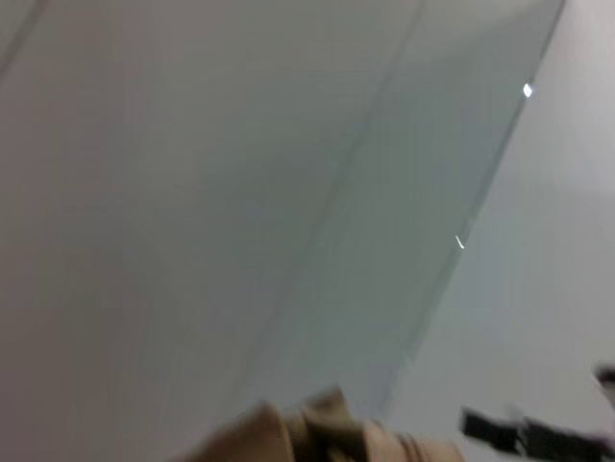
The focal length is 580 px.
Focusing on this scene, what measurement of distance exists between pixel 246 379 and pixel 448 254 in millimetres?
372

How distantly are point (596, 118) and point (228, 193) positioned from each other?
661mm

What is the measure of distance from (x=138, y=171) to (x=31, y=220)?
8.4cm

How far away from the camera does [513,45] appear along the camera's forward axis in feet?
2.679

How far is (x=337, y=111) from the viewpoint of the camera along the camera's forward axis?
0.586m

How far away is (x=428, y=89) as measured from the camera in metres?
0.693

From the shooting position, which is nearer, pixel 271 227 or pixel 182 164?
pixel 182 164

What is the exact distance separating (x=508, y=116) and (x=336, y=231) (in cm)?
38.8

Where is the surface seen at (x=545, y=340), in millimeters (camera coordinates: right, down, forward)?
(356, 156, 863)

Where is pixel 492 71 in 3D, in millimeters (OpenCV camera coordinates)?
(257, -218, 793)

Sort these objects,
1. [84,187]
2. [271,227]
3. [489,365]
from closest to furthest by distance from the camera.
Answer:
[84,187], [271,227], [489,365]

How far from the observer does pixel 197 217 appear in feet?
1.610

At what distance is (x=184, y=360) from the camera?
1.703ft

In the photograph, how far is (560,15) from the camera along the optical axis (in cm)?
91.5

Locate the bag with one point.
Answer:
[317, 438]

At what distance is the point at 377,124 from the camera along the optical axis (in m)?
0.638

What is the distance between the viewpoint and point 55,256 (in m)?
0.413

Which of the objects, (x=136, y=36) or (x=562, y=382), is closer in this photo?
(x=136, y=36)
